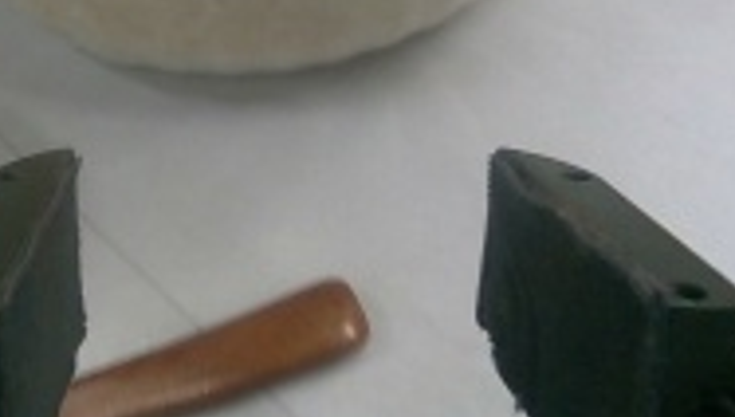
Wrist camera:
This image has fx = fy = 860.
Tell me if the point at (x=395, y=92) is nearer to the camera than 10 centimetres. no
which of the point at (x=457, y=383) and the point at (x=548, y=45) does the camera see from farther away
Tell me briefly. Looks like the point at (x=548, y=45).
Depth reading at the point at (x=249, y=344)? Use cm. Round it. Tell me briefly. The camera is 17 centimetres from the point at (x=249, y=344).
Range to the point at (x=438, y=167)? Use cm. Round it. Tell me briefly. I'd estimate 20 centimetres.
